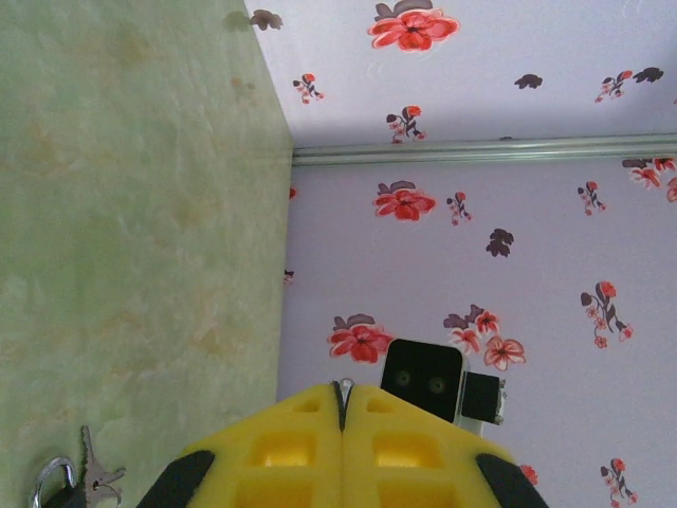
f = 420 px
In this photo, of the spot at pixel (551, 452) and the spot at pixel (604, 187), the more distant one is the spot at pixel (604, 187).
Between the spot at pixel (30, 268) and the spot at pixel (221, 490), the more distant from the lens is the spot at pixel (30, 268).
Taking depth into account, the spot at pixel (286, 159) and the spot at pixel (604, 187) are 59.7 centimetres apart.
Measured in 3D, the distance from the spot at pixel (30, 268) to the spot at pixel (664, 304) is 87.2 centimetres.
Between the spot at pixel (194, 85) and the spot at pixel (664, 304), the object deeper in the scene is the spot at pixel (664, 304).
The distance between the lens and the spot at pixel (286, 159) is 75.5 centimetres.
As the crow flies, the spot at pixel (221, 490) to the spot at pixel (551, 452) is 74.8 centimetres.
